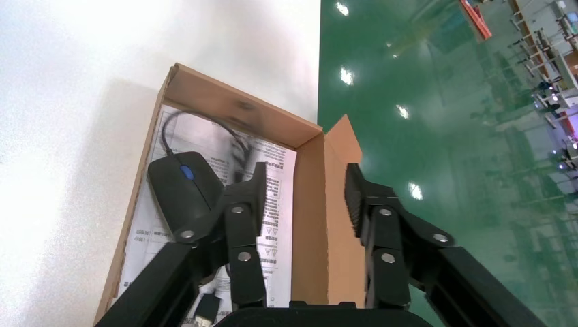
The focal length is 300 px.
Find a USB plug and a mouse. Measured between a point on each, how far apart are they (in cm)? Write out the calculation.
USB plug: at (204, 310), depth ≈ 24.9 cm
Mouse: at (185, 197), depth ≈ 24.8 cm
Gap across the image ≈ 9.7 cm
Depth gap = 24.9 − 24.8 = 0.1 cm
Straight-line distance = √(gap across the image² + depth gap²) = √(9.7² + 0.1²) = 9.7 cm
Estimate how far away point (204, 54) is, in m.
0.34
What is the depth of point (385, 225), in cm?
11.6
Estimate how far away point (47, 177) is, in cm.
22.7
